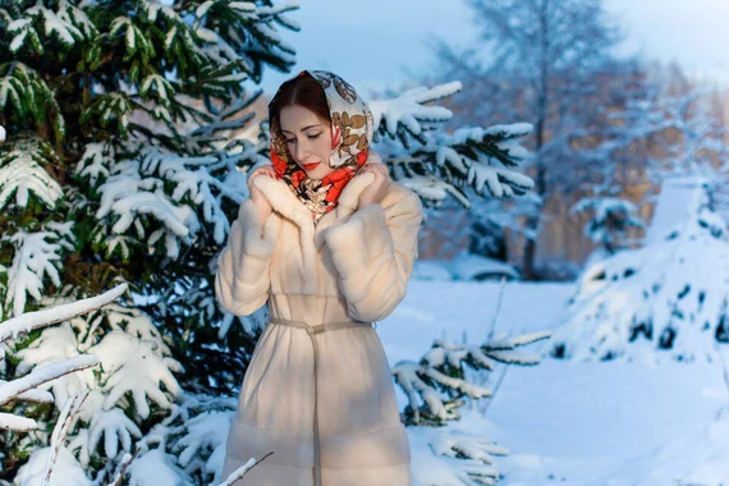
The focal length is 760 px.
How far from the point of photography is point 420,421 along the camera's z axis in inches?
148

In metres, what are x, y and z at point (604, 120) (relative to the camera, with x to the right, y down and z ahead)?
(6.56, -3.34, 20.86)

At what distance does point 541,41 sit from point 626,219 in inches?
193

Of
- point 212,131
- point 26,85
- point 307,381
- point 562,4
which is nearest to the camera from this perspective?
point 307,381

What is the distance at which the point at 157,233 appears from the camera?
10.8ft

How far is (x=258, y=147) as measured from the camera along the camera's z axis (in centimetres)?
373

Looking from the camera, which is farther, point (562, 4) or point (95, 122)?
point (562, 4)

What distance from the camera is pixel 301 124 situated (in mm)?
2278

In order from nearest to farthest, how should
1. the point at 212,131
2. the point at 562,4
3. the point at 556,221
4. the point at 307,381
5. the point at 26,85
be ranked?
the point at 307,381 < the point at 26,85 < the point at 212,131 < the point at 562,4 < the point at 556,221

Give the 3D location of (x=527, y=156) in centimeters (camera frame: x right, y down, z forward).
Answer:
(77, -41, 361)

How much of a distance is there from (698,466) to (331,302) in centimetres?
246

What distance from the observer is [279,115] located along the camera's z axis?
236 cm

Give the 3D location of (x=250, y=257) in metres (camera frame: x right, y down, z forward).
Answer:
(-0.34, 0.04, 2.24)

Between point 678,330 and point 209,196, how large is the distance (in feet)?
17.3

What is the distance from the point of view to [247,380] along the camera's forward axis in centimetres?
237

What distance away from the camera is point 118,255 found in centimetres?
362

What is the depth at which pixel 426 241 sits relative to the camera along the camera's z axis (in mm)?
22913

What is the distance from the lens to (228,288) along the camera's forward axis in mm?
2350

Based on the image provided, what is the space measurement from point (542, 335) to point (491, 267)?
47.5ft

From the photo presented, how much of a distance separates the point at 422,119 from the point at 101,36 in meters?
1.49

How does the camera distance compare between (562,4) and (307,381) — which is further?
(562,4)

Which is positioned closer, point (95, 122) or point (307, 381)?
point (307, 381)

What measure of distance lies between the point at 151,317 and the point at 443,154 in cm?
168
